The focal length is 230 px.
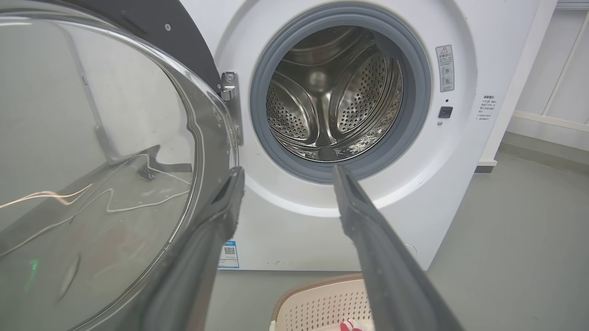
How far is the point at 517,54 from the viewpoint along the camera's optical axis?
361 millimetres

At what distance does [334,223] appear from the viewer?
541 millimetres

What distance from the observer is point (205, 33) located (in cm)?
35.9

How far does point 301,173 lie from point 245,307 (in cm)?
37.6

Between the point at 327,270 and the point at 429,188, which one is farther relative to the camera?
the point at 327,270

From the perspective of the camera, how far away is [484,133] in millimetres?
430

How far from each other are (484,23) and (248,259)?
2.286 feet

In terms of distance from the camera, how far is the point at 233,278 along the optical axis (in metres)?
0.634

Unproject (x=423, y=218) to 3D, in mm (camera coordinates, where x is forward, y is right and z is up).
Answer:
(532, 310, -142)

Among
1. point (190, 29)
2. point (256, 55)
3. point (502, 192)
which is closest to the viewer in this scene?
point (190, 29)

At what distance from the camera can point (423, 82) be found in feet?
1.330

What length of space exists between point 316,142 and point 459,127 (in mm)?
498

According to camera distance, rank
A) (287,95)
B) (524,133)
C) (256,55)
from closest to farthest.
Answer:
(256,55)
(287,95)
(524,133)

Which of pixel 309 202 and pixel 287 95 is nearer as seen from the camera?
pixel 309 202

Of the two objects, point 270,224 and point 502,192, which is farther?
point 502,192

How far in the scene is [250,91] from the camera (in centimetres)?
42.0

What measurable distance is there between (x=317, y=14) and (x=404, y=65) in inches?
7.15

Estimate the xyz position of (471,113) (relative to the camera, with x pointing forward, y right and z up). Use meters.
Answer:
(0.412, 0.334, 0.085)

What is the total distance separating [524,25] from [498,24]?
48 mm

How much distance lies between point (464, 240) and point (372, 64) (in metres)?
0.685

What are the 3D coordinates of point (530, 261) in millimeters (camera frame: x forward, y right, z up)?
(678, 765, -329)

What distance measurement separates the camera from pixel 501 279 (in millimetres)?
628

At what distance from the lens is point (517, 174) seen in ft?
3.731
